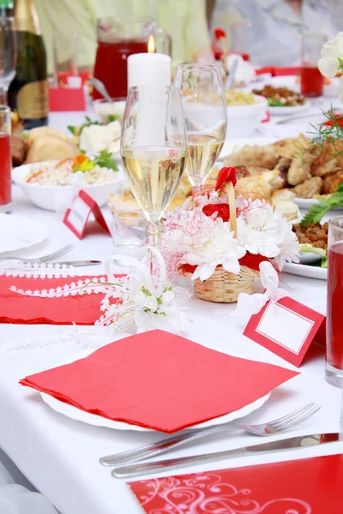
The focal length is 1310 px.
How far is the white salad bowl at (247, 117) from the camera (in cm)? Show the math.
Edge pixels: (252, 94), (252, 136)
Actual span ≈ 8.3 cm
Span in the image = 136 - 94 = 42 px
Distance = focal length × actual span / span in the image = 1310 × 8.3 / 42 = 258.9 cm
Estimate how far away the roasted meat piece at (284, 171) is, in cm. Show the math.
Edge pixels: (288, 158), (283, 186)
Actual span ≈ 4.1 cm
Span in the image = √((288 - 283)² + (186 - 158)²) = 28 px
Distance = focal length × actual span / span in the image = 1310 × 4.1 / 28 = 191.8 cm
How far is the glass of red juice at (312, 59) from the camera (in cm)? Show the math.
Edge pixels: (314, 32), (309, 97)
Actual span ≈ 16.9 cm
Span in the image = √((314 - 309)² + (97 - 32)²) = 65 px
Distance = focal length × actual span / span in the image = 1310 × 16.9 / 65 = 340.6 cm
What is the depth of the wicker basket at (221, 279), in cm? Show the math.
Edge pixels: (233, 186), (196, 297)
Actual span ≈ 12.6 cm
Span in the image = √((233 - 196)² + (297 - 186)²) = 117 px
Distance = focal length × actual span / span in the image = 1310 × 12.6 / 117 = 141.1 cm
